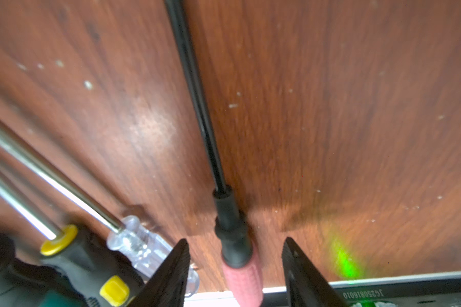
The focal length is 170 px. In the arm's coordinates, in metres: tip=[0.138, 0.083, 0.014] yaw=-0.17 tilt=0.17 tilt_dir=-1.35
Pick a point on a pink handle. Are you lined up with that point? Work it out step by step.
Pink handle: at (243, 278)
Spot straight below the gripper: (241, 250)
Offset right in the image ≈ 0.001 m
Offset up in the image ≈ -0.010 m
Image right, in the arm's axes = (cos(yaw), sin(yaw)) = (cos(-0.17), sin(-0.17)) = (0.986, -0.169)
Image up, in the arm's axes = (-sin(yaw), cos(yaw)) = (0.169, 0.986)
Move = offset right × image right + offset up × image up = 0.001 × (0.986, -0.169) + (-0.010) × (0.169, 0.986) = (-0.001, -0.010) m
New position = tip + move = (0.138, 0.083) + (-0.001, -0.010) = (0.137, 0.073) m
Length of the move = √((-0.001)² + (-0.010)²) = 0.010 m
Lined up (within 0.02 m)? 0.010 < 0.02, so yes
